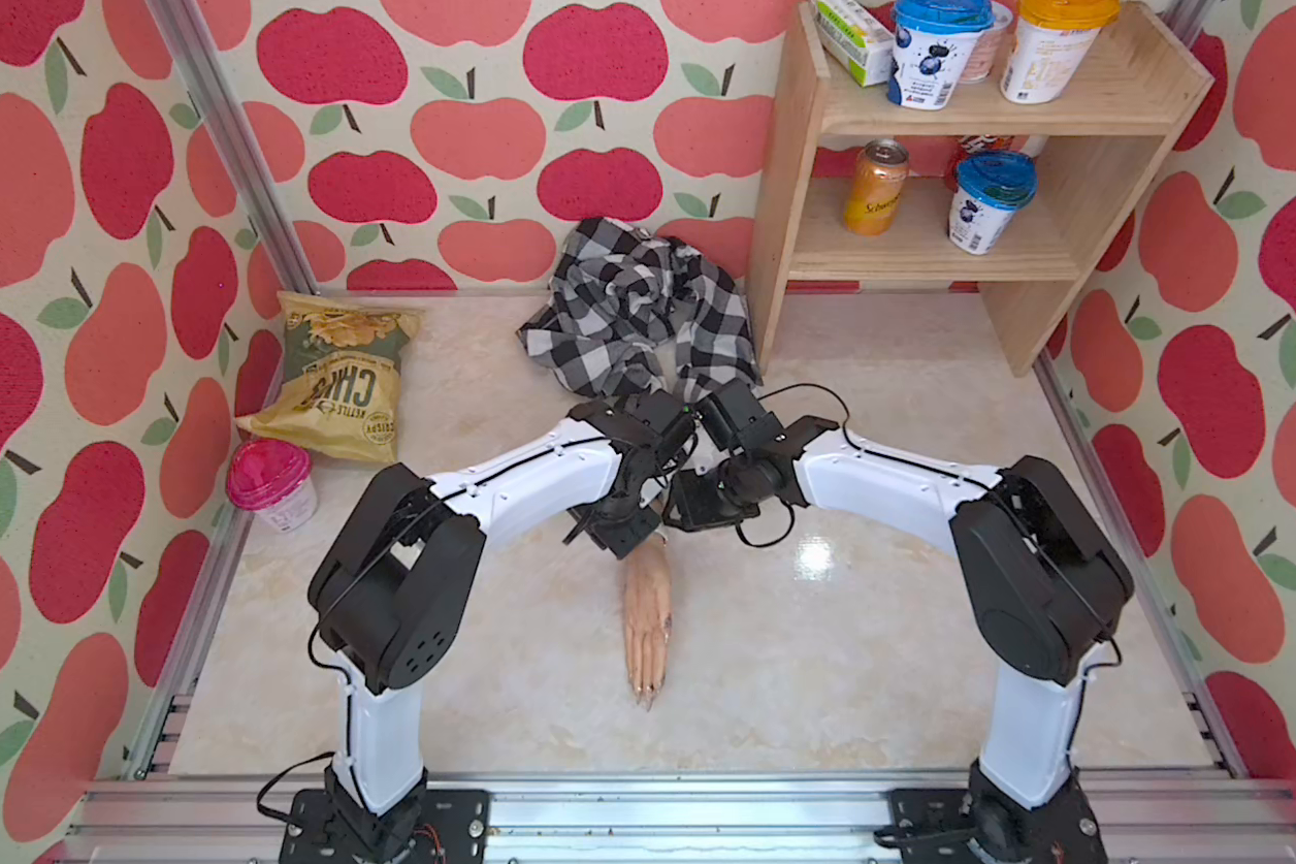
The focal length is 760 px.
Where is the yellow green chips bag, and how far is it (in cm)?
(341, 360), 104.1 cm
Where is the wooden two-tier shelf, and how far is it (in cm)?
(1124, 95), 82.9 cm
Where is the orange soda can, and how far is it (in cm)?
(878, 173), 93.3 cm
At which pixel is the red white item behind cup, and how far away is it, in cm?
(1031, 145), 106.5 cm
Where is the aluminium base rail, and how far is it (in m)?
(586, 855), 0.761 m
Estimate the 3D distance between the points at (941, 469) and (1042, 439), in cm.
59.6
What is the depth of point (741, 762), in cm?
80.1
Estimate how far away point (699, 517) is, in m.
0.83
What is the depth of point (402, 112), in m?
1.02
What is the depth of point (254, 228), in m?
1.13
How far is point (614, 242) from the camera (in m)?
1.17
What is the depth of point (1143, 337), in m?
0.99
